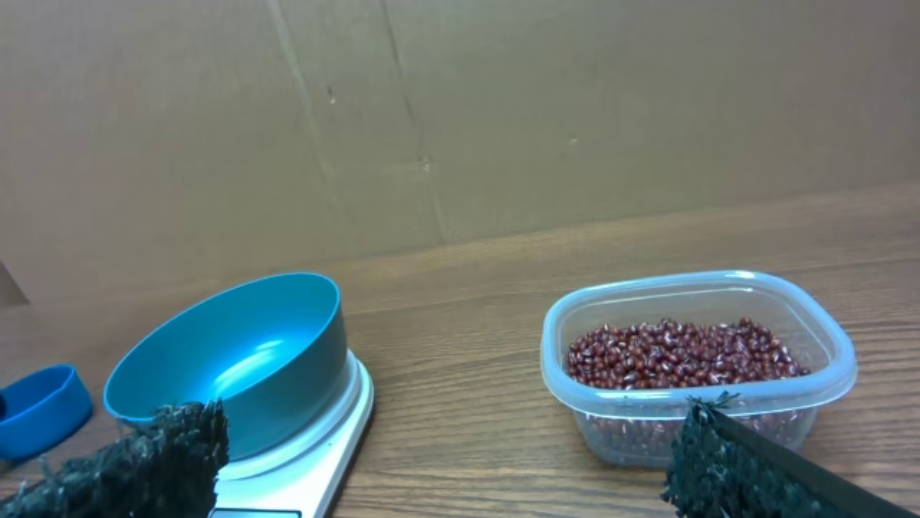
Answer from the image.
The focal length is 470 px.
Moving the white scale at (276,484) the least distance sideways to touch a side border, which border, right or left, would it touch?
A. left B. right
A
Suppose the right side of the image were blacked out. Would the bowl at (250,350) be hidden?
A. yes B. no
B
